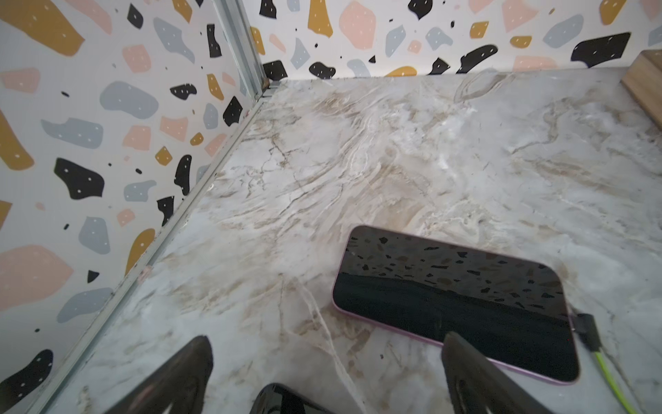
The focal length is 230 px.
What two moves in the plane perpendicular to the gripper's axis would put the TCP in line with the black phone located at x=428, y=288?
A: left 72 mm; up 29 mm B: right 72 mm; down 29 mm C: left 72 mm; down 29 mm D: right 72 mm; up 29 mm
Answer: B
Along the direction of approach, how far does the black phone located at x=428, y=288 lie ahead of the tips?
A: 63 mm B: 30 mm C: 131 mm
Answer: A
